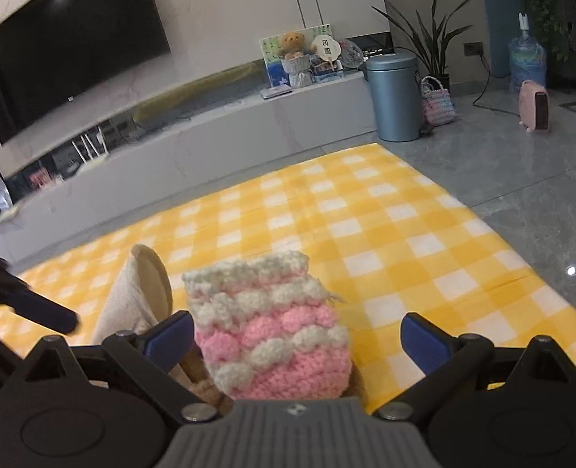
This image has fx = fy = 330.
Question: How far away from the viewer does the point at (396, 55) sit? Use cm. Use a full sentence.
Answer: The point at (396, 55) lies at roughly 127.3 cm from the camera.

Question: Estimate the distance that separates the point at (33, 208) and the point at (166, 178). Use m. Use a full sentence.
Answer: The point at (33, 208) and the point at (166, 178) are 0.819 m apart.

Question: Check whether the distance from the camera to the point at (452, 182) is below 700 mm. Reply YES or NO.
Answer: NO

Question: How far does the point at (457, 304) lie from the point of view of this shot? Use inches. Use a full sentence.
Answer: From the lens, the point at (457, 304) is about 8.3 in away.

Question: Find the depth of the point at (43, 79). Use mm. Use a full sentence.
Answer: The point at (43, 79) lies at roughly 1230 mm from the camera.

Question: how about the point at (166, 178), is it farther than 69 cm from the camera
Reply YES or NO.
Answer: YES

